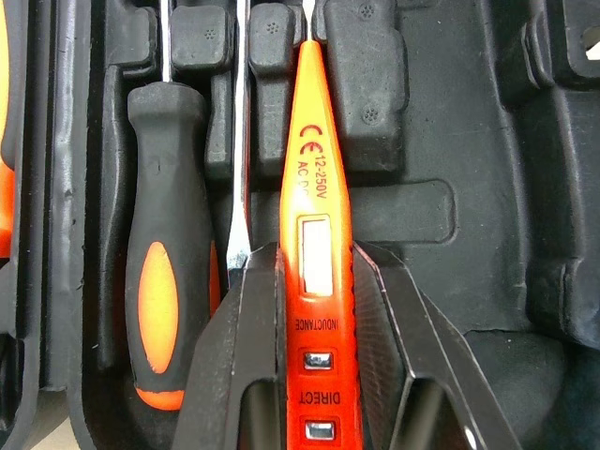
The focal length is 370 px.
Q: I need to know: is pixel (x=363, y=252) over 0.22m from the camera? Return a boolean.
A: false
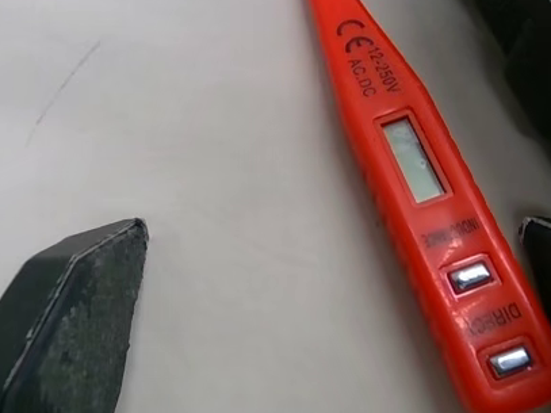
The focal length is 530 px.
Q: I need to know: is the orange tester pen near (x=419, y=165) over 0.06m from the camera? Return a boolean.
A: true
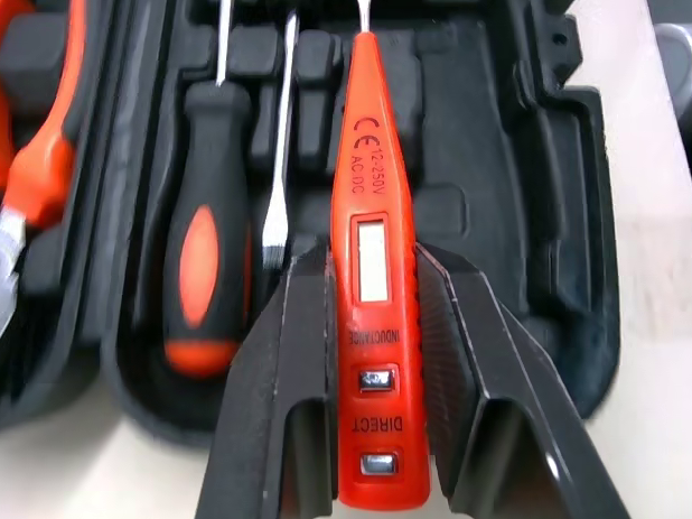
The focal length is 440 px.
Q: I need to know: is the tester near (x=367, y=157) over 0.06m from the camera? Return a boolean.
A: true
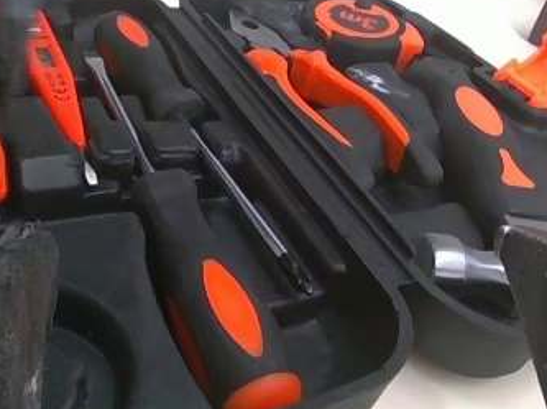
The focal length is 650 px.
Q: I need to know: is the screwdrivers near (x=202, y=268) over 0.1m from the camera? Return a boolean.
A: true
